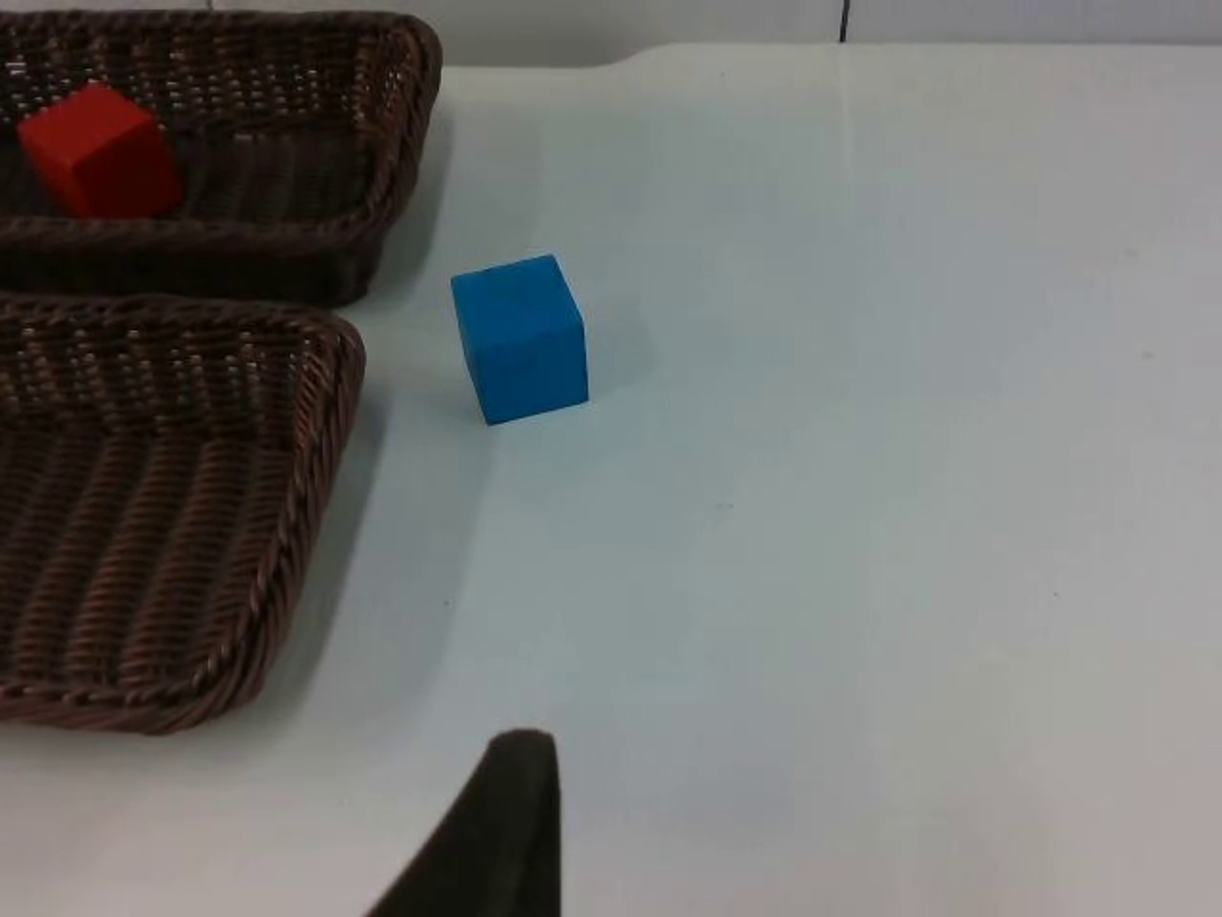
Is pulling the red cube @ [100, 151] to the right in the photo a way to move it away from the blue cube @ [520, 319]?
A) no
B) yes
A)
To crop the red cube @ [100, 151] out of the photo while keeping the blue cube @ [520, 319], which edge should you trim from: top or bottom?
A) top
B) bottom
A)
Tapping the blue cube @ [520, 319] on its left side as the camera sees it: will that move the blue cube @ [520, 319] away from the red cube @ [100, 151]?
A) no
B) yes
B)
